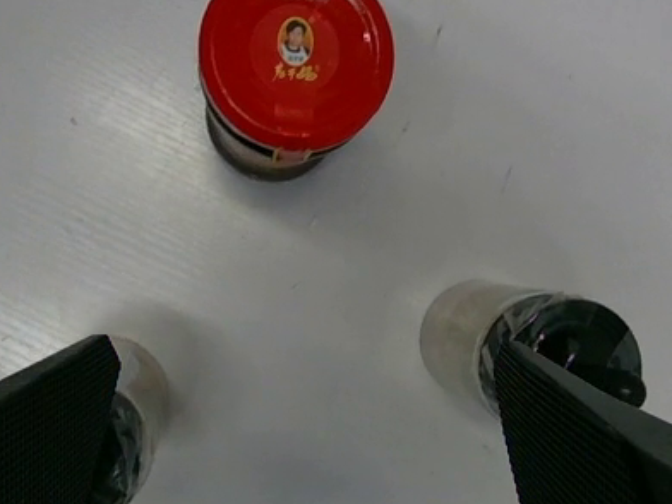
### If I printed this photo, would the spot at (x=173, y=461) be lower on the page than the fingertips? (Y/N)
Y

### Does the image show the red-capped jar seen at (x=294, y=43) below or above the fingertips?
above

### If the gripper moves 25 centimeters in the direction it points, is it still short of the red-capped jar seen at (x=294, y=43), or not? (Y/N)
N

